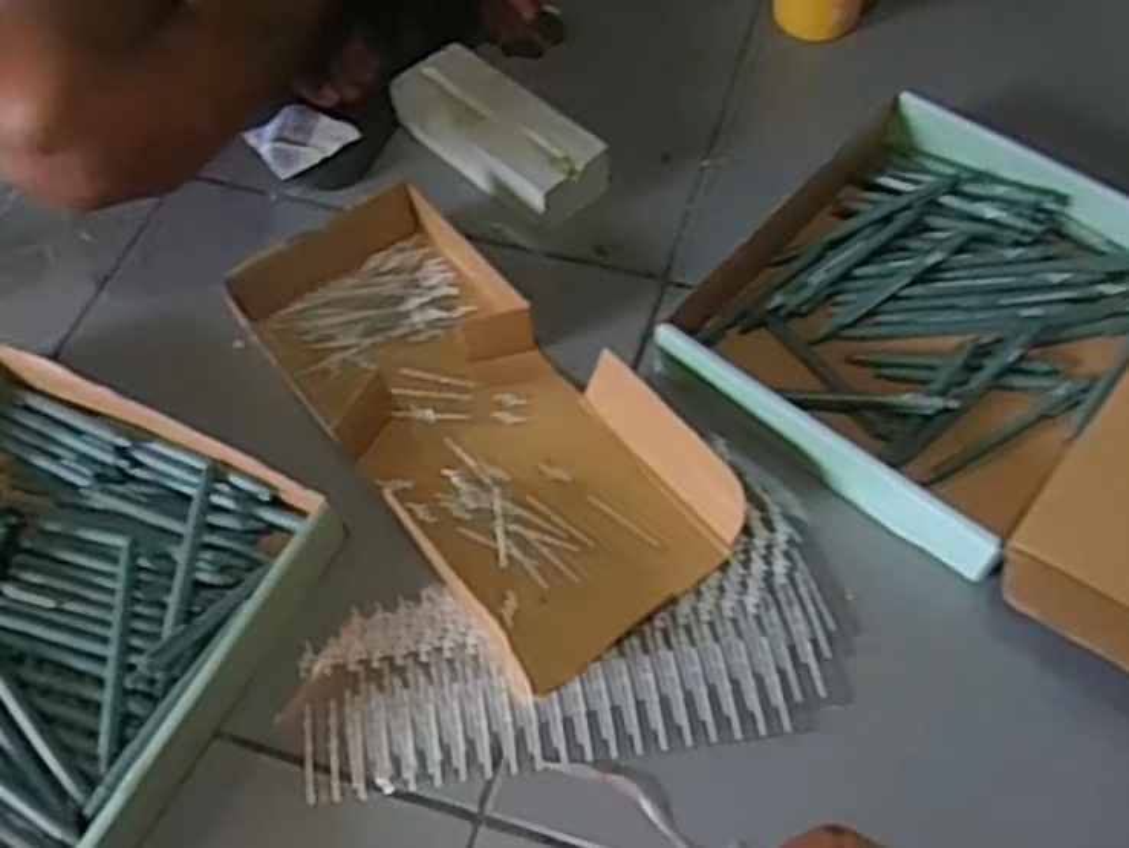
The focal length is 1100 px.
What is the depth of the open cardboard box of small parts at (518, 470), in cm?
72.9
